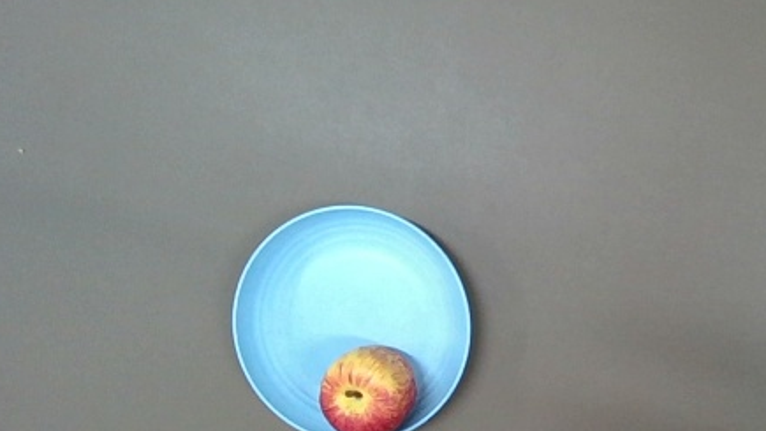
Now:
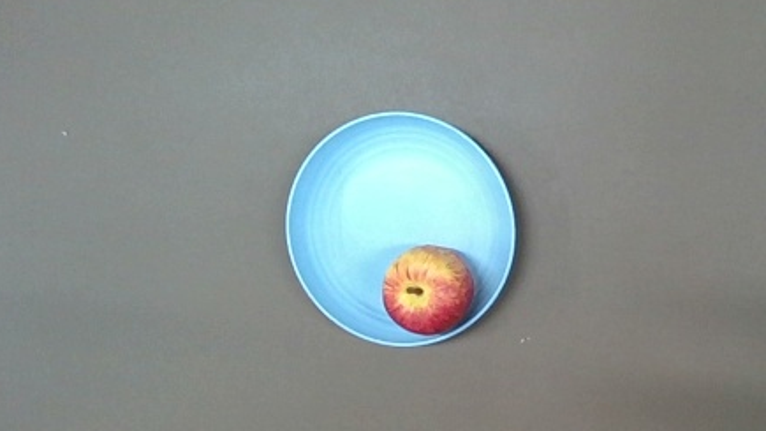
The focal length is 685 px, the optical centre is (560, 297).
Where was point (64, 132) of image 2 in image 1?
[19, 154]
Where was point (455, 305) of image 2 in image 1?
[392, 417]
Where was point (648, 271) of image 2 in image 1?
[593, 412]
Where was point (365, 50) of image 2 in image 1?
[352, 138]
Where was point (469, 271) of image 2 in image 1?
[414, 381]
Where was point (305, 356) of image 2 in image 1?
[227, 430]
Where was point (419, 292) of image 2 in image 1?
[359, 397]
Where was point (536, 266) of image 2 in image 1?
[482, 385]
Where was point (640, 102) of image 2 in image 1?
[615, 246]
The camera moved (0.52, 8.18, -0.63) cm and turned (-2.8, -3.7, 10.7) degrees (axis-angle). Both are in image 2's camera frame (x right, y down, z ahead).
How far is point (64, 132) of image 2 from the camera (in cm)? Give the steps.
Same point in image 1: (19, 154)
Lens distortion: small
Corrected for the turn = (19, 154) rotated by (2.8, 3.7, -10.7) degrees = (64, 222)
Parallax in y = 222 − 132 = 90 px
Pixels from centre = 222 − 297 = -75 px
Depth = (focal length × move down − pixels from centre × move ahead) / parallax = (685 × 8.18 − (-75) × (-0.63)) / 90 = (5603.3 − 47.25) / 90 = 5556.05 / 90 = 61.7 cm
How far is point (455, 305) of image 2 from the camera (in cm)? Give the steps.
Same point in image 1: (392, 417)
Lens distortion: small
Corrected for the turn = (392, 417) rotated by (2.8, 3.7, -10.7) degrees = (461, 406)
Parallax in y = 406 − 305 = 101 px
Pixels from centre = 406 − 297 = 109 px
Depth = (focal length × move down − pixels from centre × move ahead) / parallax = (685 × 8.18 − 109 × (-0.63)) / 101 = (5603.3 − (-68.67)) / 101 = 5671.97 / 101 = 56.2 cm
